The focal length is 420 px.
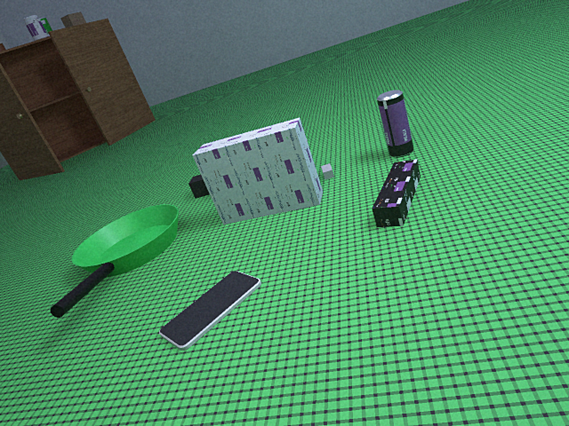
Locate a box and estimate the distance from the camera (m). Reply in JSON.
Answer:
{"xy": [396, 194], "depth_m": 0.676}

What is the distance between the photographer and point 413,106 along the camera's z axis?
3.858ft

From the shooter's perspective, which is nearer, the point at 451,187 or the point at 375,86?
the point at 451,187

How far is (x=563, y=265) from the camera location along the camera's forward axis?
1.571 ft

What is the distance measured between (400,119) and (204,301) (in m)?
0.533

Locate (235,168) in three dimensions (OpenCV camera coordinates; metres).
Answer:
(-0.096, -0.087, 0.814)

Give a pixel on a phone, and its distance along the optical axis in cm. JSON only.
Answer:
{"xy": [209, 310], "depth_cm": 61.4}

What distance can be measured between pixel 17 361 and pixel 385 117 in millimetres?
798

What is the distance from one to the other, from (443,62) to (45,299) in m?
1.454

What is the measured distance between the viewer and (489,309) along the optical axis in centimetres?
45.8

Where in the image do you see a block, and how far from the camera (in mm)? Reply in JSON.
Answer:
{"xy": [198, 186], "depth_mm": 1073}

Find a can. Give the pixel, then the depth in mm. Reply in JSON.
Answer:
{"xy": [396, 123], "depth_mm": 859}

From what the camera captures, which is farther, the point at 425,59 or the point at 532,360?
the point at 425,59

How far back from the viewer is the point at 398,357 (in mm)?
441

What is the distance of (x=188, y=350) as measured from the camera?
22.13 inches

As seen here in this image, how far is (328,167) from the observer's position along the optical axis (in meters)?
0.929

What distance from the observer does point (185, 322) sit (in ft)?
1.987

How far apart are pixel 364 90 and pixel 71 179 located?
1307 mm

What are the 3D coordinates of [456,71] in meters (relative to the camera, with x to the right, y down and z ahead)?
(0.559, -0.461, 1.359)

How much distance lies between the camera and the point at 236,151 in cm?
79.6

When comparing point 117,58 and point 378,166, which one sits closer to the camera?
point 378,166
